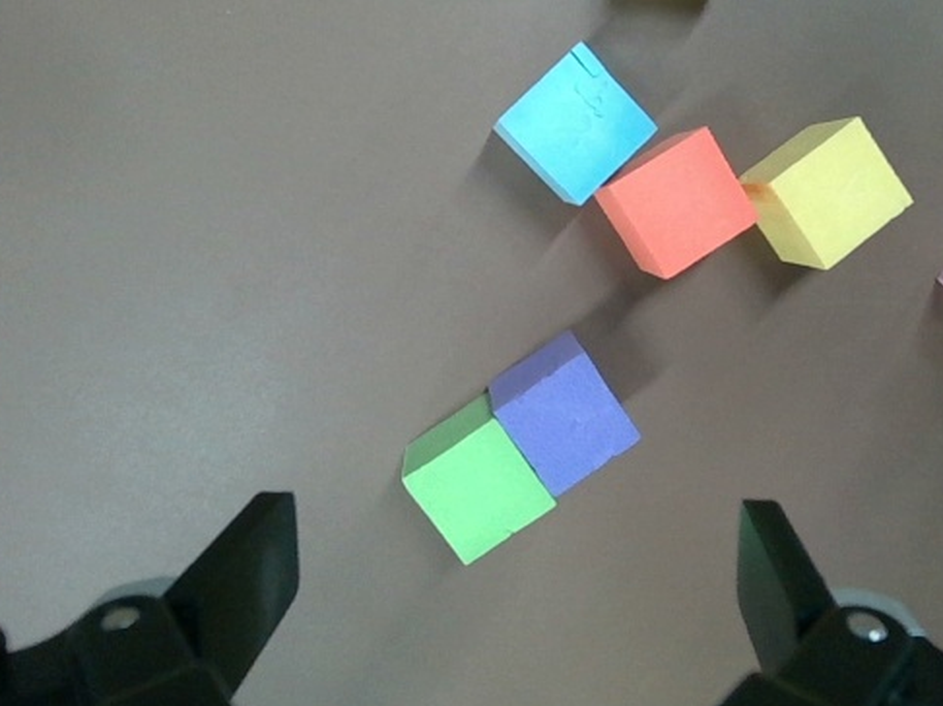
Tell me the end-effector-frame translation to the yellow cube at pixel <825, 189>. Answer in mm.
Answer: right: 151 / up: 76 / forward: 254
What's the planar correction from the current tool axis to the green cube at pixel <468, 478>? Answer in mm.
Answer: left: 42 / down: 77
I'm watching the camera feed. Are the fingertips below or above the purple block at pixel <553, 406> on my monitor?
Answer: below
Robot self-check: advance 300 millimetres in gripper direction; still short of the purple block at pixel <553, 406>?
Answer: no
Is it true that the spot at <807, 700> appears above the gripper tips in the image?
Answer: no
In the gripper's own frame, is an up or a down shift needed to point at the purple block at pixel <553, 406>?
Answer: down
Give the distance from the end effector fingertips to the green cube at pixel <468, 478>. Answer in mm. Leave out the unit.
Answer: 244
